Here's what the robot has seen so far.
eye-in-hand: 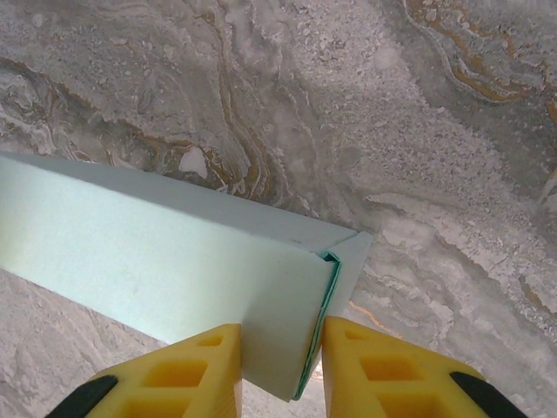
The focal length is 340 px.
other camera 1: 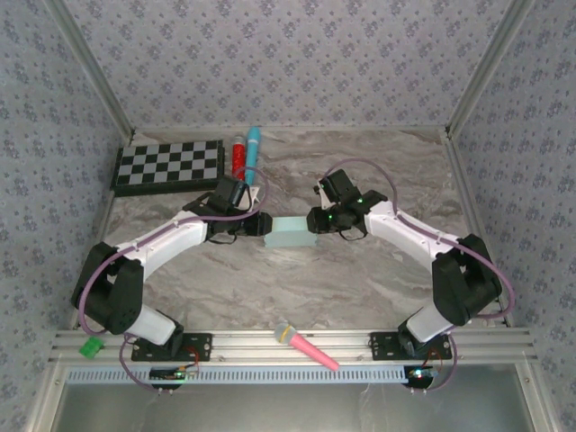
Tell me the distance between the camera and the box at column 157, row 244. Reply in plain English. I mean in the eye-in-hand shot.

About 0.103m.

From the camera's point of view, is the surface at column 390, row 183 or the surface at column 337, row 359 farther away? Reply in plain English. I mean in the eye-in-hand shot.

I'd go with the surface at column 390, row 183.

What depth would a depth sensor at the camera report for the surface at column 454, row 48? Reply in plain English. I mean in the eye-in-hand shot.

Approximately 0.167m.

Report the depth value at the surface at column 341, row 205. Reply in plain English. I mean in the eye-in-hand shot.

That's 0.187m.

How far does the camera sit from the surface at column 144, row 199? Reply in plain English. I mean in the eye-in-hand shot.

0.108m from the camera.

